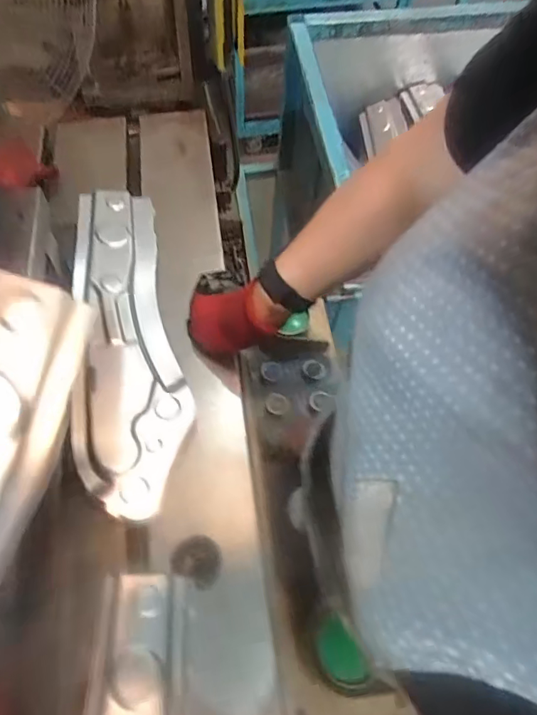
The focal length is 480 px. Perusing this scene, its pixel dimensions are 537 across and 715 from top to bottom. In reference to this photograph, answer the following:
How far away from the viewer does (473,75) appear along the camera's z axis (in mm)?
308

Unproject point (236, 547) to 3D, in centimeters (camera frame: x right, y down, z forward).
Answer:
(-3.7, 21.2, 52.4)

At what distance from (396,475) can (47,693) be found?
43.2cm

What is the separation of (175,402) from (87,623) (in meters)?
0.247

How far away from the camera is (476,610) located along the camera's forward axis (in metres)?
0.170

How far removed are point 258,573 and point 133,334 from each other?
0.306 metres

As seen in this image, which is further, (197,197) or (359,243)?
(197,197)

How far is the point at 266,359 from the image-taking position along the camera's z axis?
0.660 metres

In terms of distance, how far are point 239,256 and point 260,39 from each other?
1886 millimetres

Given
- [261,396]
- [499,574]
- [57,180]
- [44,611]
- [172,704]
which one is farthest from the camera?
[57,180]

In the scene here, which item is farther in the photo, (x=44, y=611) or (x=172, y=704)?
(x=44, y=611)

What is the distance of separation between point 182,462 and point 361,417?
1.111ft

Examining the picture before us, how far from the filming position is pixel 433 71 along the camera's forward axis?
1273mm

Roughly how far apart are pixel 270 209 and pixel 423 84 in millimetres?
512

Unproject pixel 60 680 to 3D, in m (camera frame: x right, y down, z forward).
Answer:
(-0.203, 0.315, 0.441)

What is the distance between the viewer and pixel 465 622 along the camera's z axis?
17.2 cm

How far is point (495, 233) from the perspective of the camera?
0.191 metres

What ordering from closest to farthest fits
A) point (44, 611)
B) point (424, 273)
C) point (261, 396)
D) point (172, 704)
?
point (424, 273) < point (172, 704) < point (44, 611) < point (261, 396)

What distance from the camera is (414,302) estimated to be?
232 millimetres

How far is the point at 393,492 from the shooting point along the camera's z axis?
0.721 feet

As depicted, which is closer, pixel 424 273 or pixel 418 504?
pixel 418 504

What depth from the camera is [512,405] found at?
0.575 ft

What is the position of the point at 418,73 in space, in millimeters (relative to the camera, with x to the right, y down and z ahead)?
(383, -734, 1278)
